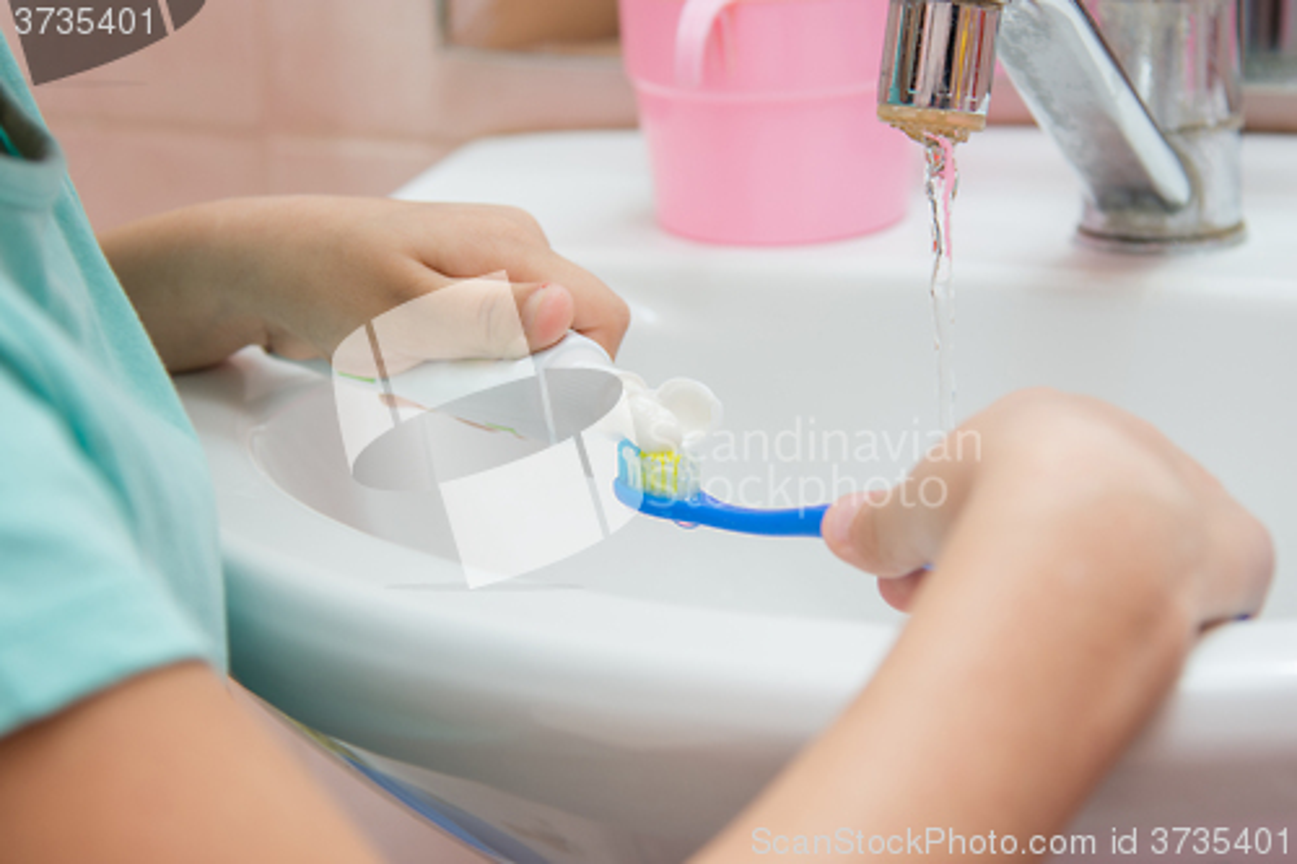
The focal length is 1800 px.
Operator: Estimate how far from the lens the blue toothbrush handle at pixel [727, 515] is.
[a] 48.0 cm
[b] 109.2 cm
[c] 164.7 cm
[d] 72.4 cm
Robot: a
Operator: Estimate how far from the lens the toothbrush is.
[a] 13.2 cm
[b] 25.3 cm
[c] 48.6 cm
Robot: c
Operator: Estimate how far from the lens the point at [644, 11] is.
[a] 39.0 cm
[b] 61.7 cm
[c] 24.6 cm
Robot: b
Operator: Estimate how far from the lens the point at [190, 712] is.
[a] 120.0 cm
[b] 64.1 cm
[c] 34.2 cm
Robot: c
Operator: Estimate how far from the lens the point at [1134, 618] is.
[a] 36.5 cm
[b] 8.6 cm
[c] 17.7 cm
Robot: a
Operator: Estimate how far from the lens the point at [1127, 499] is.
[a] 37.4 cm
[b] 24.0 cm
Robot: a
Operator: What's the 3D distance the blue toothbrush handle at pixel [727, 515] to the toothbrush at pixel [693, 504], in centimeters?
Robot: 1.1 cm
